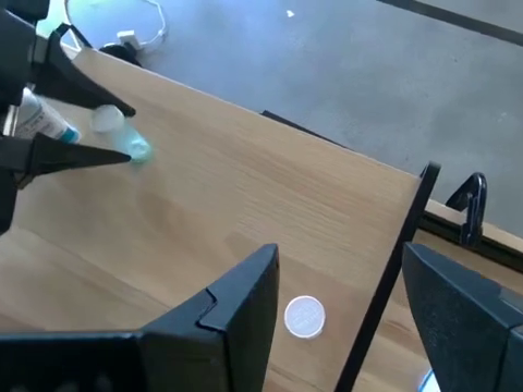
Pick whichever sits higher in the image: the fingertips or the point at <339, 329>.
The fingertips
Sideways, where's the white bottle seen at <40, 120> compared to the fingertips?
249 millimetres left
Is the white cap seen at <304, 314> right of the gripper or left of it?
Left
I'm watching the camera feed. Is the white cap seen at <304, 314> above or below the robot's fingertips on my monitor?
Below
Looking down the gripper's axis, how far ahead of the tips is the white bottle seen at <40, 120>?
213 millimetres
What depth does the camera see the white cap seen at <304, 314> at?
229 millimetres
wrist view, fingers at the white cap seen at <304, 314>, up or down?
Down
